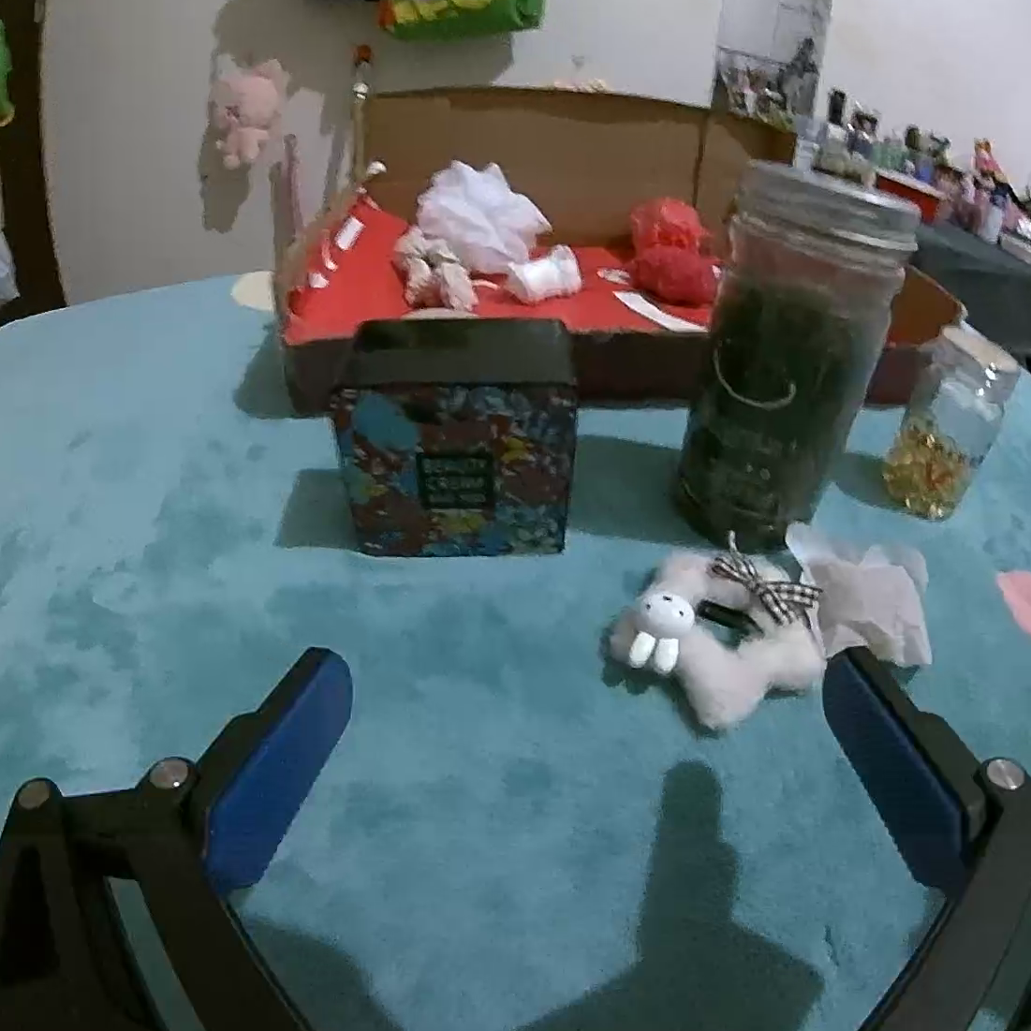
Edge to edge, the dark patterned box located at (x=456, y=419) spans 66 millimetres.
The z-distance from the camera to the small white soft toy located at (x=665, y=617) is 148 millimetres.
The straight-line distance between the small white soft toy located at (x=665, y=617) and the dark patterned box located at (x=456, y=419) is 76 millimetres.
